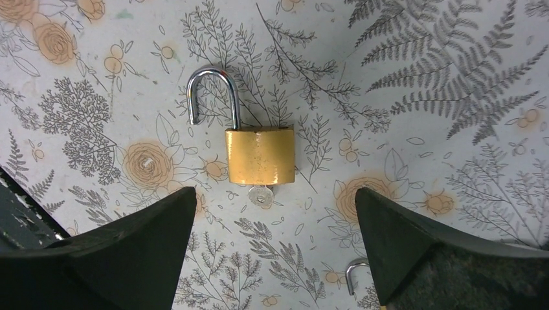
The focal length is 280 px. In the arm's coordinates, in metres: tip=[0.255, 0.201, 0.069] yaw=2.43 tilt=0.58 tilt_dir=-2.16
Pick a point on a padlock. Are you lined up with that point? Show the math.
Padlock: pixel (259, 145)
Going straight down, the gripper lands at: (281, 165)
Offset right in the picture ≈ -0.015 m
Offset up in the picture ≈ 0.015 m
Picture right, in the arm's axes = (cos(yaw), sin(yaw)) = (cos(2.43), sin(2.43)) = (-0.757, 0.653)
Picture up, in the arm's axes = (-sin(yaw), cos(yaw)) = (-0.653, -0.757)
Move = offset right · picture right + offset up · picture up = -0.015 · (-0.757, 0.653) + 0.015 · (-0.653, -0.757) = (0.002, -0.021) m
New position = tip + move = (0.255, 0.201) + (0.002, -0.021) = (0.257, 0.180) m
Distance to move = √(0.002² + (-0.021)²) = 0.021 m
Lined up (within 0.02 m)? 0.021 ≥ 0.02, so no
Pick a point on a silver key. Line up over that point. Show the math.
Silver key: pixel (259, 194)
Going straight down, the gripper lands at: (281, 165)
Offset right in the picture ≈ -0.019 m
Offset up in the picture ≈ -0.031 m
Picture right, in the arm's axes = (cos(yaw), sin(yaw)) = (cos(2.43), sin(2.43)) = (-0.757, 0.653)
Picture up, in the arm's axes = (-sin(yaw), cos(yaw)) = (-0.653, -0.757)
Move = offset right · picture right + offset up · picture up = -0.019 · (-0.757, 0.653) + (-0.031) · (-0.653, -0.757) = (0.035, 0.011) m
New position = tip + move = (0.255, 0.201) + (0.035, 0.011) = (0.290, 0.212) m
Distance to move = √(0.035² + 0.011²) = 0.037 m
Lined up to begin with (within 0.02 m)? 0.037 ≥ 0.02, so no
